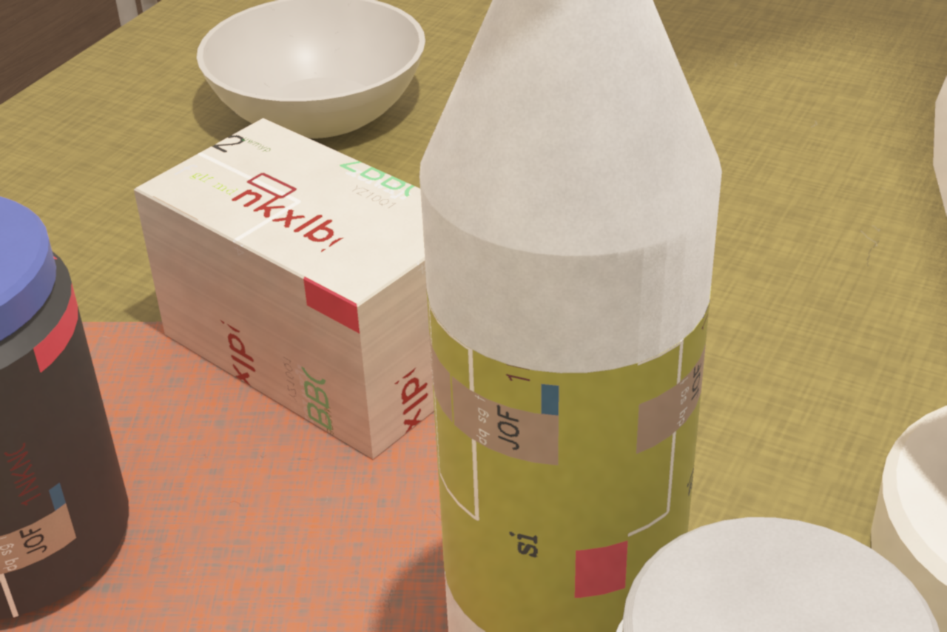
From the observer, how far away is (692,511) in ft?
1.675

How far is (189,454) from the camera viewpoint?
54.2cm

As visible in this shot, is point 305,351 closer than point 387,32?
Yes

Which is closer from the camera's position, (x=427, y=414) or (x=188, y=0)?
(x=427, y=414)

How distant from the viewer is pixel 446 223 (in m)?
0.334

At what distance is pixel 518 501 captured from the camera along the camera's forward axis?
1.229 ft

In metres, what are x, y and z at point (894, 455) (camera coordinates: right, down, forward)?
(0.147, 0.049, 0.483)

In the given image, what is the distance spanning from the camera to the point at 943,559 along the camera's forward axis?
0.443 m

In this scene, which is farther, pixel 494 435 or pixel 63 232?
pixel 63 232

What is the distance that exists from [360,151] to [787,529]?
1.399ft

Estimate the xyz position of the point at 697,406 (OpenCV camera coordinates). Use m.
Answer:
(0.062, 0.025, 0.382)

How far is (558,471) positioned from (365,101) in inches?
14.45

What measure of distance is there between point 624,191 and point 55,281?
21.1cm

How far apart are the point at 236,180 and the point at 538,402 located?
24.6 cm

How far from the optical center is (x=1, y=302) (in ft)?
1.354

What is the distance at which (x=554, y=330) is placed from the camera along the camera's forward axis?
0.335 meters

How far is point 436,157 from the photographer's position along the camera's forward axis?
1.111 feet
